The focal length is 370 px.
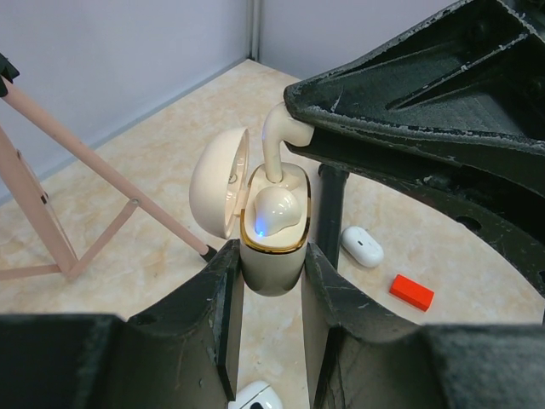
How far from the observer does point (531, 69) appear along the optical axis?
0.117 m

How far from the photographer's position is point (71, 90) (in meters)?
0.589

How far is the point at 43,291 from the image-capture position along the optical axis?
44.8cm

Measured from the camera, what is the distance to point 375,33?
746 millimetres

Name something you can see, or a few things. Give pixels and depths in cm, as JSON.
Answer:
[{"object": "cream charging case", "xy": [272, 255], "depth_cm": 11.0}, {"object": "closed white case", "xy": [363, 246], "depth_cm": 49.9}, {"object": "red block", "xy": [412, 290], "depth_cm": 46.9}]

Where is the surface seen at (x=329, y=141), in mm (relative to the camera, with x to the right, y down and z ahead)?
(22, -24, 139)

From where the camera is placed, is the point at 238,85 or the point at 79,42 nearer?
the point at 79,42

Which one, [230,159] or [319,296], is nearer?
[319,296]

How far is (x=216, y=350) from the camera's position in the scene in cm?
8.0

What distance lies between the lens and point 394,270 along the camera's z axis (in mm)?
505

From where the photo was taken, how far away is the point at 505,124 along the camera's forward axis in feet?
0.392

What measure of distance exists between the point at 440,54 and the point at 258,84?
719 mm

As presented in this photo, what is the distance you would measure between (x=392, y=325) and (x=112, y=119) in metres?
0.712

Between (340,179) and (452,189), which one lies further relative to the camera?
(340,179)

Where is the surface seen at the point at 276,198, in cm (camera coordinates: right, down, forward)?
(0.1, -0.2, 11.5)

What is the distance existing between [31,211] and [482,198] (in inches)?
14.90

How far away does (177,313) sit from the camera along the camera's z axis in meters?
0.077

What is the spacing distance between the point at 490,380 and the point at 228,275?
0.082 m
